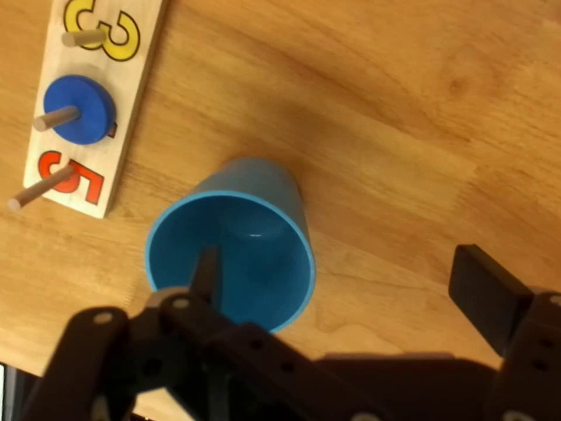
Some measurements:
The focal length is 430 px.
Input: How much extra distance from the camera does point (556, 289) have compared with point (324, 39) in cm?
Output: about 4.6cm
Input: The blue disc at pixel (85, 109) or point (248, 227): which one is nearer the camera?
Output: the blue disc at pixel (85, 109)
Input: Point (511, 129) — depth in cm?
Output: about 23.8cm
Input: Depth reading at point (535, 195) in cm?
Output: about 25.1cm
